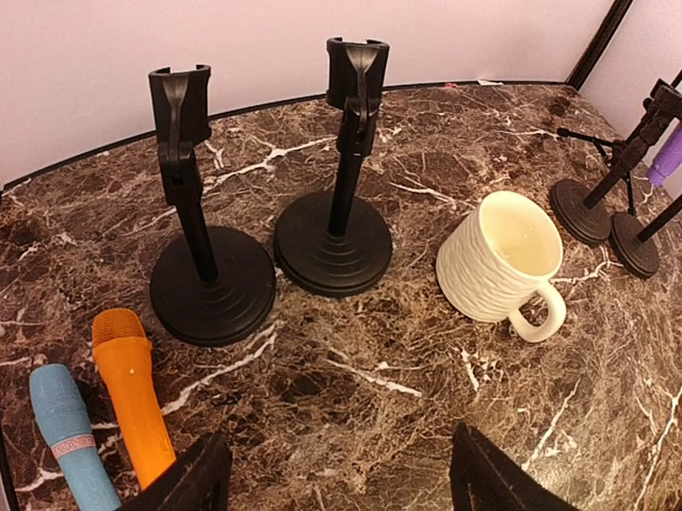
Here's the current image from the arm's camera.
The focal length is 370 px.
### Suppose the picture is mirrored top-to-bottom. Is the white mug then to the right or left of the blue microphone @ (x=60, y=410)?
right

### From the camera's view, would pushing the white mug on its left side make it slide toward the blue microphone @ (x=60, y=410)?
no

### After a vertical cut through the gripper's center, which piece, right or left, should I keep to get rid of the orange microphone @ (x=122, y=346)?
right

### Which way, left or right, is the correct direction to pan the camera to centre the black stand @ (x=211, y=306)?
left

